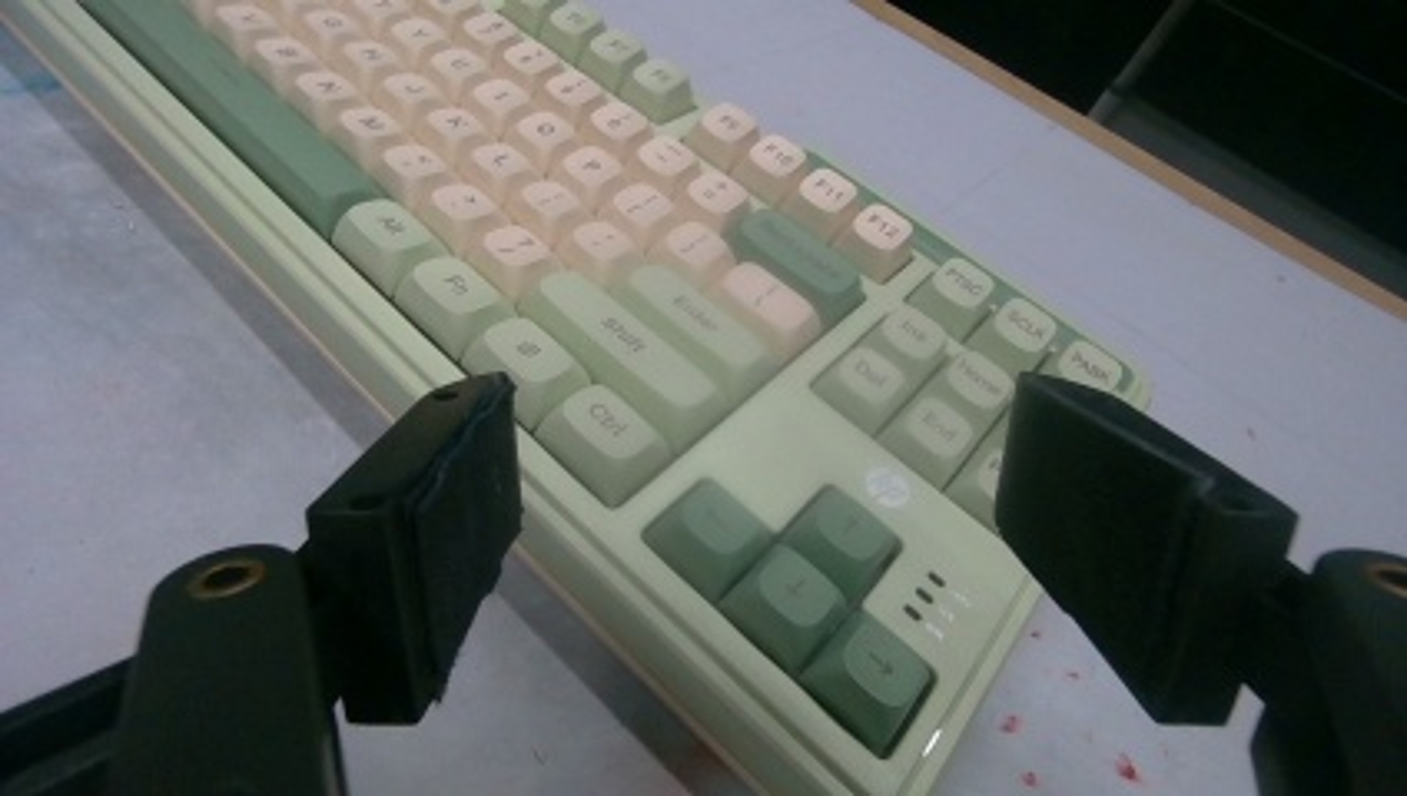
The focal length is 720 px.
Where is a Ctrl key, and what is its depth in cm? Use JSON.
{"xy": [608, 446], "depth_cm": 14.0}
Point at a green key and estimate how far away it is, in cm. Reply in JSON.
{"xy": [867, 678], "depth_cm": 12.2}
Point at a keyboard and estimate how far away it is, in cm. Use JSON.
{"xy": [466, 174], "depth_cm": 18.5}
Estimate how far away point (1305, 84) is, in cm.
125.9
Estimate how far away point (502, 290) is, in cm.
16.3
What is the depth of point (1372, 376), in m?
0.299
